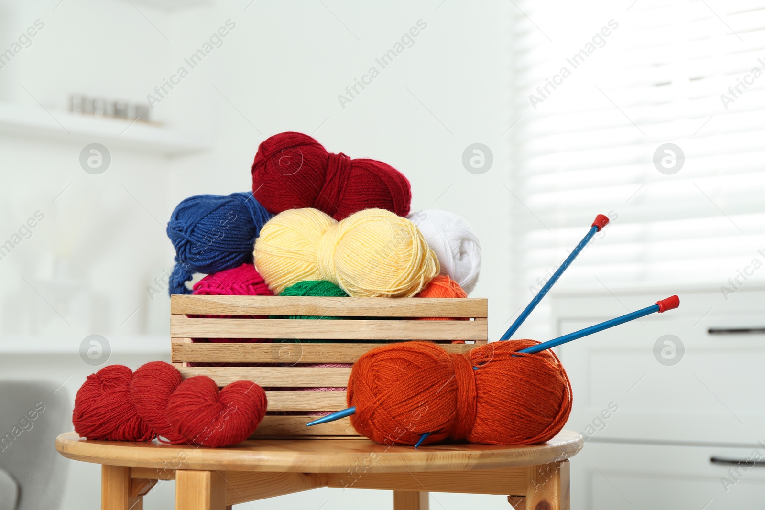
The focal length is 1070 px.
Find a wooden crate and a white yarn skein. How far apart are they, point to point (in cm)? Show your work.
Wooden crate: at (294, 354), depth ~ 101.1 cm
White yarn skein: at (451, 244), depth ~ 111.9 cm
Offset in the image plane ~ 18.8 cm
Depth offset = 111.9 - 101.1 = 10.8 cm
Total distance = sqrt(offset in the image plane**2 + depth offset**2) = sqrt(18.8**2 + 10.8**2) = 21.7 cm
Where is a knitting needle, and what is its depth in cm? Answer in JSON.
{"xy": [606, 325], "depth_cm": 97.9}
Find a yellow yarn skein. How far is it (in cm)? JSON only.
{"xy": [377, 256], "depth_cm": 102.0}
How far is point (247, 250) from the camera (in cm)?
109.6
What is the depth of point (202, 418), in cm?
90.3
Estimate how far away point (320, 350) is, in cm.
101.5
